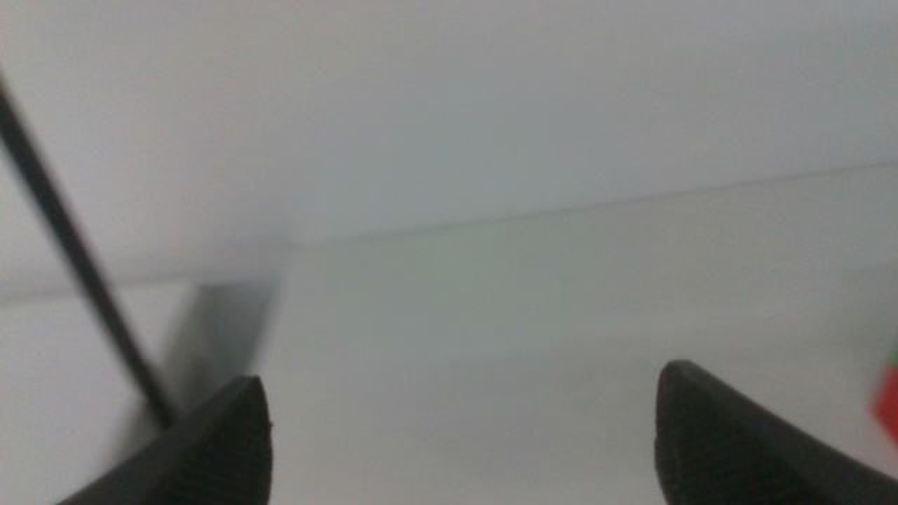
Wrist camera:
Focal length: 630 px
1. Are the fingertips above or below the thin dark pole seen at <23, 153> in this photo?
In the photo, the fingertips are below the thin dark pole seen at <23, 153>.
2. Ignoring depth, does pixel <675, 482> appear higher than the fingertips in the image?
No.
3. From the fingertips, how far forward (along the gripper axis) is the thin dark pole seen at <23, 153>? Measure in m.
0.283 m or so.
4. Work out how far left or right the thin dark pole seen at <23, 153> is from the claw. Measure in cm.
Around 26.2 cm to the left.
